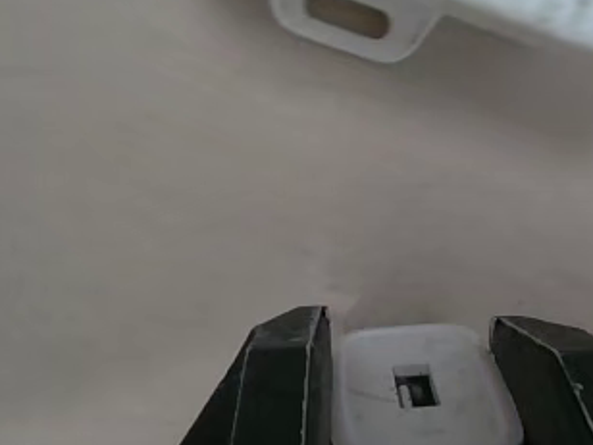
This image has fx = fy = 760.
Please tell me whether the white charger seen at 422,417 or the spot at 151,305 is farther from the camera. the spot at 151,305
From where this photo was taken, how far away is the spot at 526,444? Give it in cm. 8.1 centimetres
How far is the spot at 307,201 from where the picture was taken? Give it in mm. 107 millimetres
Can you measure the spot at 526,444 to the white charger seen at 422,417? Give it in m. 0.012 metres
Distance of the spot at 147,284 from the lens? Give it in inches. 4.3 inches
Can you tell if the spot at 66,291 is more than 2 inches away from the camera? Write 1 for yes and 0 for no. 1
